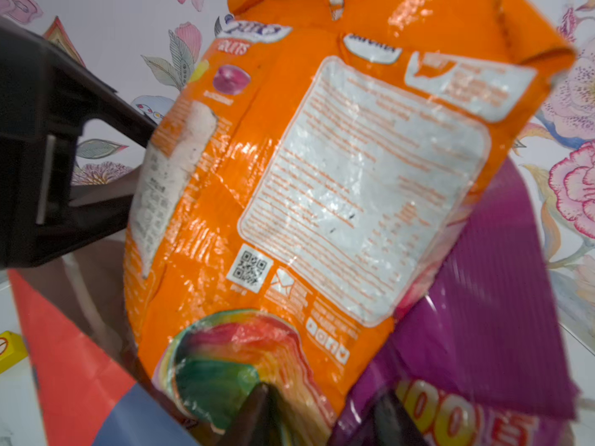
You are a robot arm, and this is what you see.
What direction, left or right, puts the gripper in line with the small yellow block at (1, 351)? Answer in a sentence. I'd say left.
fingers to the small orange packet at (334, 137) how far
Report lengths in mm. Tell me briefly. Close to 81 millimetres.
how much further does the gripper need to advance to be level with the small yellow block at (1, 351)
Report lengths in mm. Tell me briefly. About 156 millimetres, forward only.
